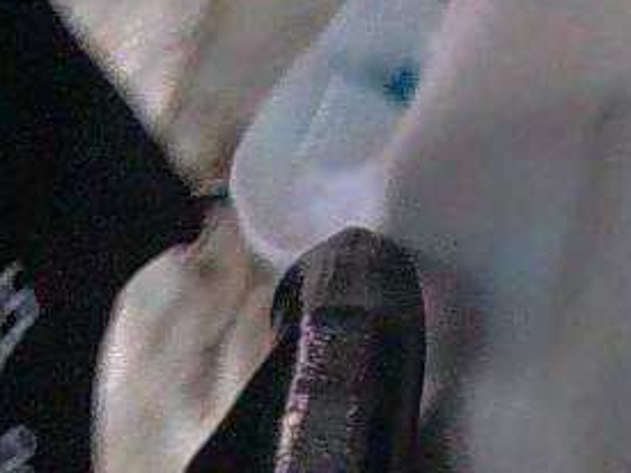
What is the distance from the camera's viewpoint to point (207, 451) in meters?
0.07

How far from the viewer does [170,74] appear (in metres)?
0.96

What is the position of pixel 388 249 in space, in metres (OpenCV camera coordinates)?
(0.008, 0.001, 0.095)

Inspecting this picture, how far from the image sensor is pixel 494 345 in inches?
3.44

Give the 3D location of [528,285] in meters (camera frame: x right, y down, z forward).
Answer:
(0.020, 0.005, 0.084)

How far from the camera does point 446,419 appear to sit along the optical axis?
0.303ft

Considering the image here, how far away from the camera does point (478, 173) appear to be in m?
0.09

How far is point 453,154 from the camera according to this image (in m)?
0.09

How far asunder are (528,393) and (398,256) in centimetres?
2.0

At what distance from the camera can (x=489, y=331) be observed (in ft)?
0.29

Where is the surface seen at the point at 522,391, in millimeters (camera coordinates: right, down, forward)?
(19, 14, 83)

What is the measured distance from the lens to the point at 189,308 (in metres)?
0.86

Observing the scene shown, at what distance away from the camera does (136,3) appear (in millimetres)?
1003

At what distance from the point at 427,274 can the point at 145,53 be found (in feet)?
3.01
